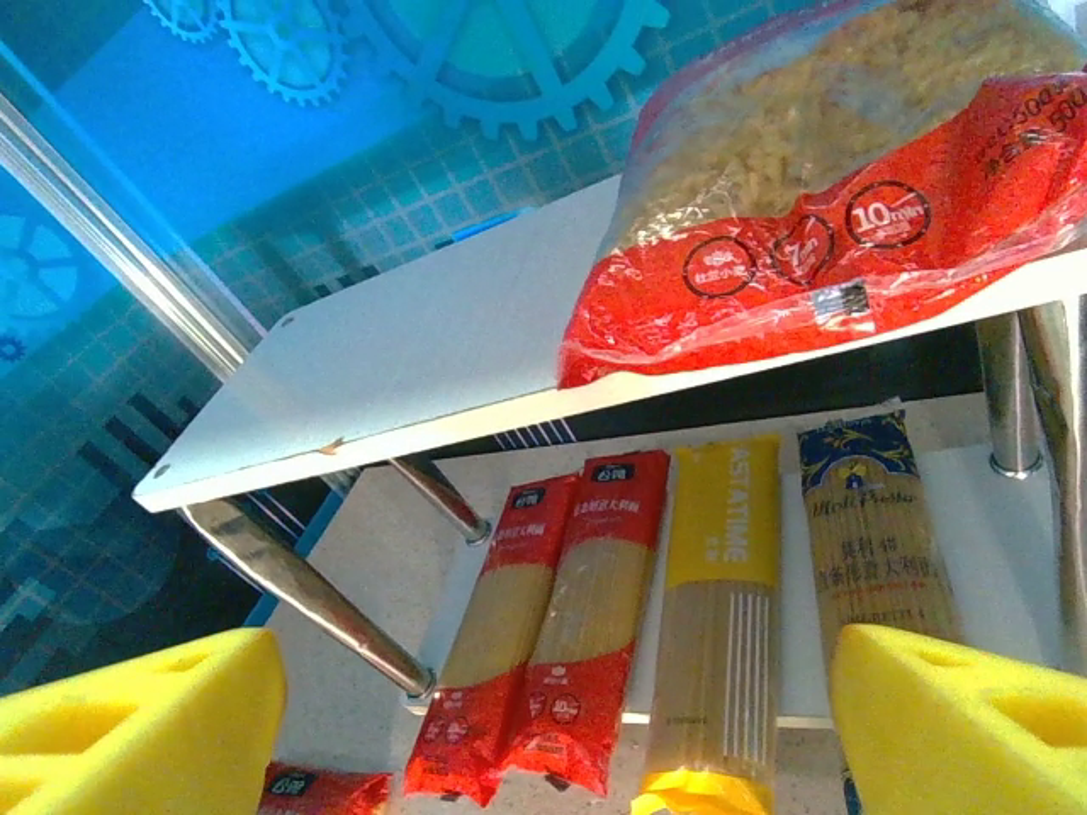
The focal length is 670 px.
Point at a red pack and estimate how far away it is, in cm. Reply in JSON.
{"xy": [564, 730], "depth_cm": 43.3}
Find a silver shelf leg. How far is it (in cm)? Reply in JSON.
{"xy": [250, 550], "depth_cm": 45.2}
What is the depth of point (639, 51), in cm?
48.4
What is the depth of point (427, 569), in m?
0.781
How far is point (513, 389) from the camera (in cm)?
27.4
